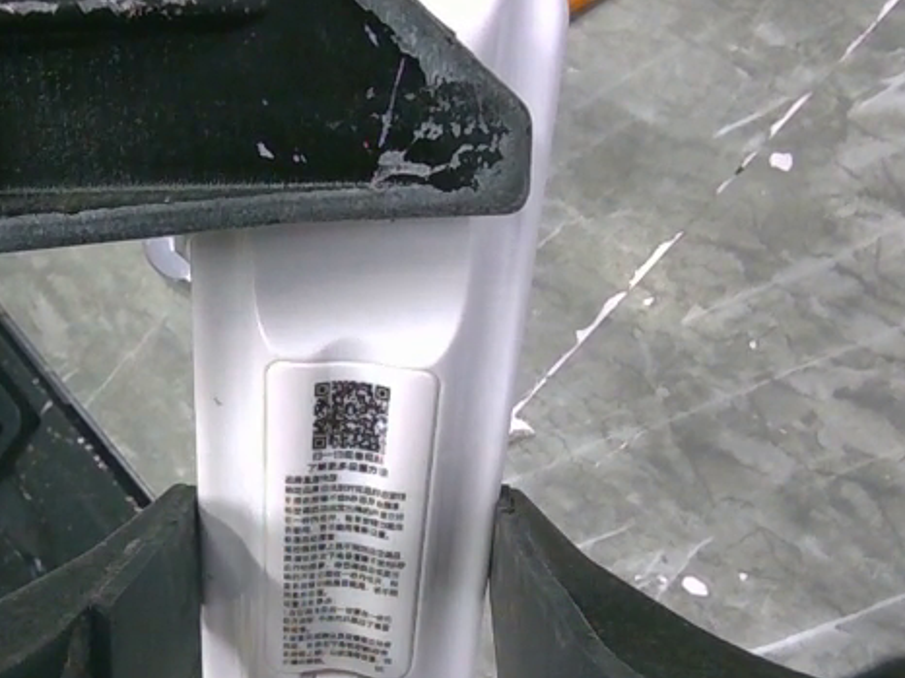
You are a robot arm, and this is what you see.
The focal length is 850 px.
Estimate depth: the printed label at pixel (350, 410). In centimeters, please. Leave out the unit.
12
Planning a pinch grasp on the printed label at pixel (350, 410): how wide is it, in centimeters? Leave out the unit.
2
